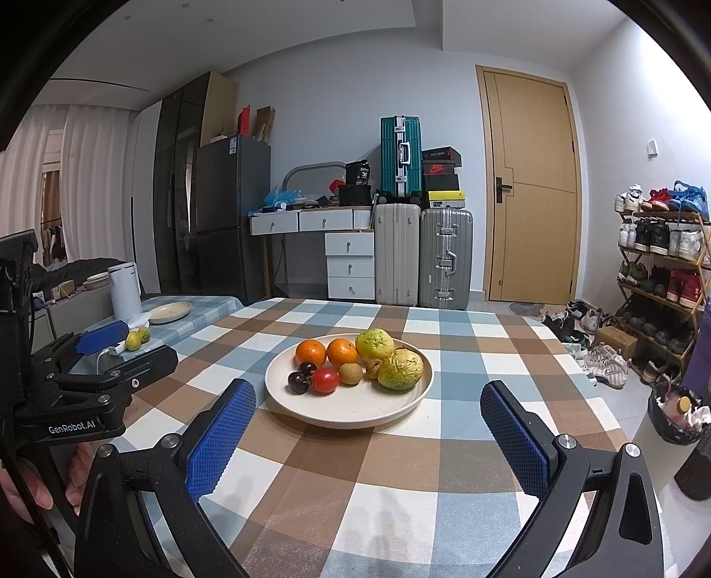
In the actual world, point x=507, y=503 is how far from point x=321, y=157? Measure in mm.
2643 millimetres.
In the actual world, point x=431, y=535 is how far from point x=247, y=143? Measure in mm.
2588 millimetres.
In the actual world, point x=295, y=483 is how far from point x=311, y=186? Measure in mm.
2460 millimetres.
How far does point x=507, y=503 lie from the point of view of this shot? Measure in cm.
15.3 centimetres.
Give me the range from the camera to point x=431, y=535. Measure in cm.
13.7 centimetres.
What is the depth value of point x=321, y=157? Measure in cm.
222.8 centimetres.
